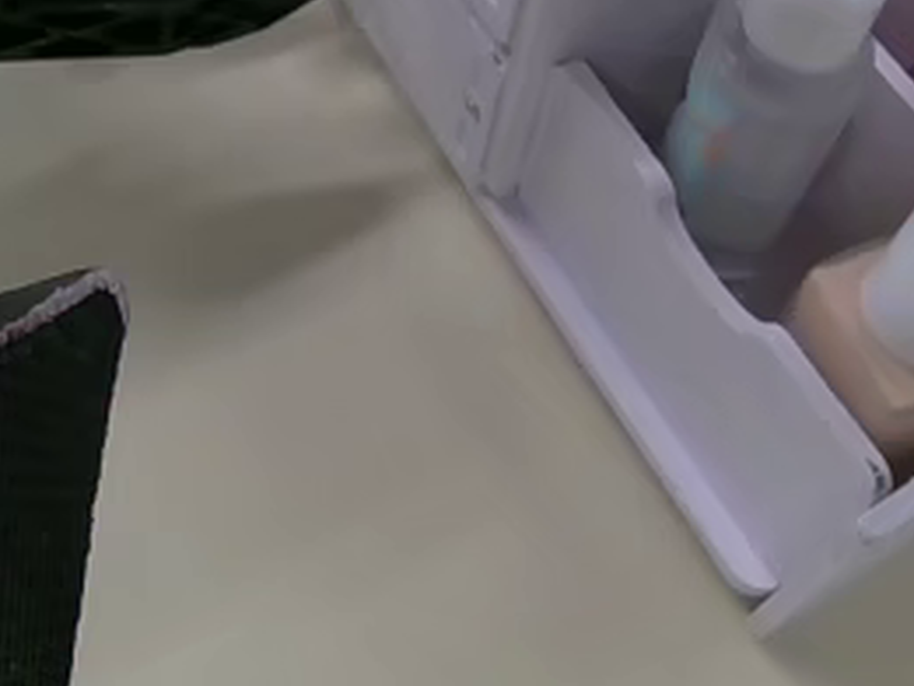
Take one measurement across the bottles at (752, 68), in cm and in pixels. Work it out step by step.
Real span ≈ 3.1 cm
Endpoints: (701, 39), (847, 122)
Apparent span = √((847 - 701)² + (122 - 39)²) = 168 px
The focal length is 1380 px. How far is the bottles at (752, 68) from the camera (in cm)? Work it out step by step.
Distance = focal length × real span / apparent span = 1380 × 3.1 / 168 = 25.5 cm
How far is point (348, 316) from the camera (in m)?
0.31
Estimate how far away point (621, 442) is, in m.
0.31
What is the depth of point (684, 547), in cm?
29.7
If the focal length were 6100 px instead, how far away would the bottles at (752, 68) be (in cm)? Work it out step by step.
Distance = focal length × real span / apparent span = 6100 × 3.1 / 168 = 112.6 cm
